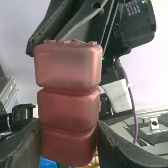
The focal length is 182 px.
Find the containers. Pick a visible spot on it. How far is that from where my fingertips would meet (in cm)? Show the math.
Where the fingertips would meet: pixel (68, 122), depth ≈ 14.9 cm
Containers: pixel (67, 102), depth ≈ 10.9 cm
Forward = object depth − fingertip depth = 10.9 − 14.9 = -4.0 cm
Right of the fingertips ≈ 0.0 cm
Down from the fingertips ≈ -1.6 cm
Total distance = √(forward² + right² + down²) = √((-4.0)² + 0.0² + (-1.6)²) = 4.3 cm
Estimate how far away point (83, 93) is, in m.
0.106
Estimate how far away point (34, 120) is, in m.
0.135
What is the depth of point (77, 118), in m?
0.110
